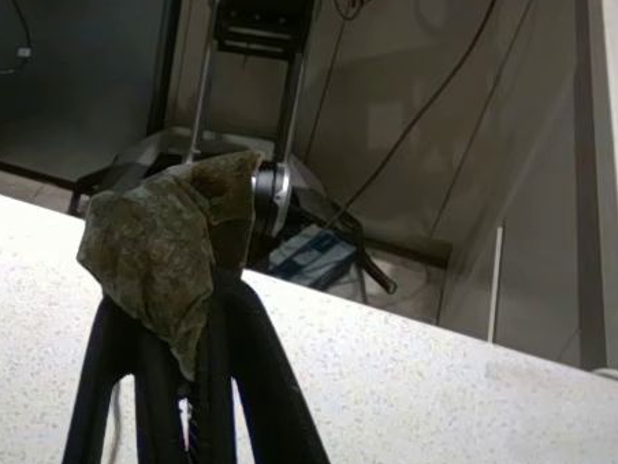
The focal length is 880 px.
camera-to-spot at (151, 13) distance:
1.58 metres
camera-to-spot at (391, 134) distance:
1.74 metres
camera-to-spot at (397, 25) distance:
1.62 metres
